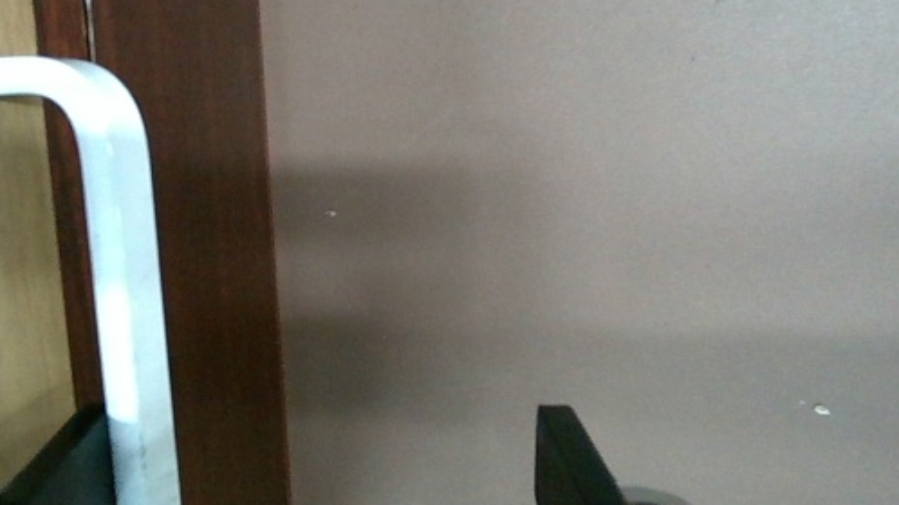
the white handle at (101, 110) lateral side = Left.
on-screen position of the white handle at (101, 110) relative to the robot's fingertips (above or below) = Above.
